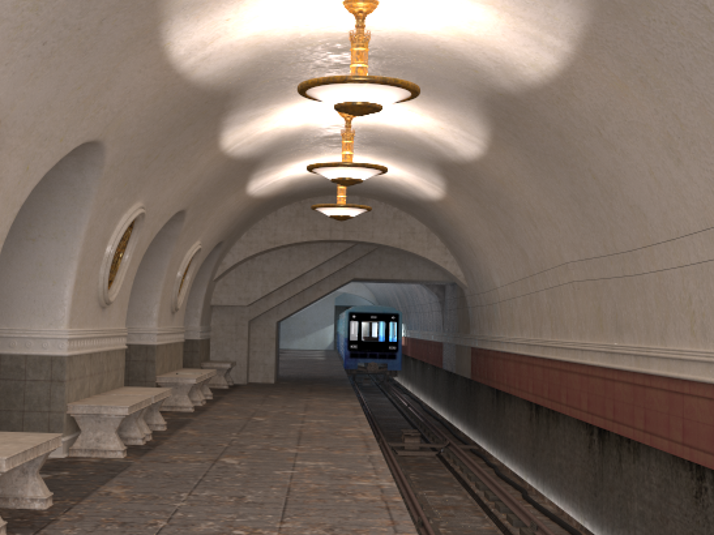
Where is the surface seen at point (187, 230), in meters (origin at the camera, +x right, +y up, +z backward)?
(-2.52, 0.55, -17.04)

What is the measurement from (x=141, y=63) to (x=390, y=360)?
116 ft

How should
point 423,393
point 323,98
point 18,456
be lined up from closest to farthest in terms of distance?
point 18,456 < point 323,98 < point 423,393

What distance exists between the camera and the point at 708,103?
7.86 metres

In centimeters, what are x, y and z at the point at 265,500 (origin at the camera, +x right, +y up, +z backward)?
(-70, -177, -887)

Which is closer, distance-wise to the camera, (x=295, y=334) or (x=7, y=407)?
(x=7, y=407)

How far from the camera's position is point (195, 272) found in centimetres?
2032

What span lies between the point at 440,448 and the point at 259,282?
5146 mm

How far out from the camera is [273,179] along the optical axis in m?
19.2

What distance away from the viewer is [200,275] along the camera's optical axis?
22.9 metres

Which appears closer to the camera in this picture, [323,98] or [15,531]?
[15,531]

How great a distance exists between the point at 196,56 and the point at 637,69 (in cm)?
367

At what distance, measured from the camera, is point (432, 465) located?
21.3 m

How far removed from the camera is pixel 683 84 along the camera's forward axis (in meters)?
7.99

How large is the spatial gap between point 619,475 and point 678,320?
9.85 ft

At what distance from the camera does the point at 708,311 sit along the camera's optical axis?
9.47 meters

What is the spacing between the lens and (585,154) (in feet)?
36.3

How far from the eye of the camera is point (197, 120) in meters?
12.0

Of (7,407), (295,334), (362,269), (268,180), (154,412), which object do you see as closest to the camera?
(7,407)

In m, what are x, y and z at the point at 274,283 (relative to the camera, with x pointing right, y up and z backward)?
(-1.76, -0.34, -24.62)

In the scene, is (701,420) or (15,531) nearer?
(15,531)

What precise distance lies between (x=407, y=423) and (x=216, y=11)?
73.0 ft

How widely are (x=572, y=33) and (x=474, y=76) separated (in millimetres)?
2572
